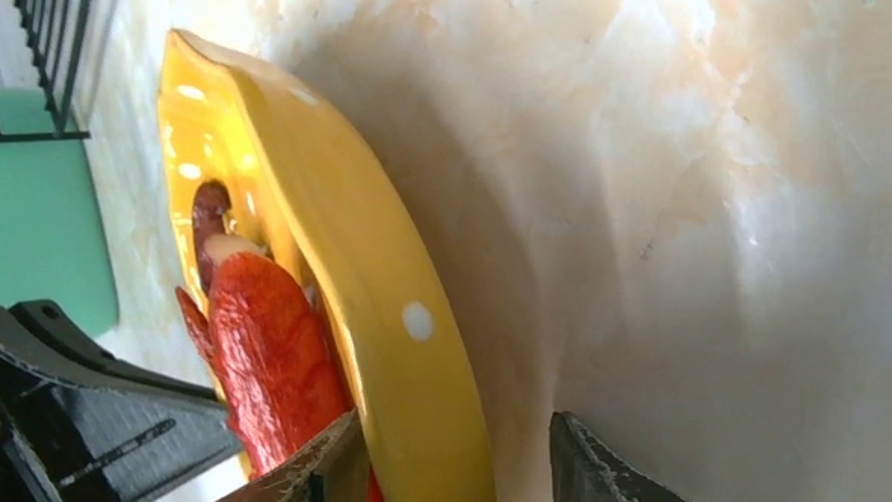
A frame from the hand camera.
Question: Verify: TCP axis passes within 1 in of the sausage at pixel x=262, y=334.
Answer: no

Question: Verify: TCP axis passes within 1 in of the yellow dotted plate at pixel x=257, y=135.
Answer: no

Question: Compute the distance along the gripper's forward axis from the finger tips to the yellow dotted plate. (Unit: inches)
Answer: 1.7 in

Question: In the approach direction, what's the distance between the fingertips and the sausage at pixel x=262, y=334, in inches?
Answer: 0.9 in

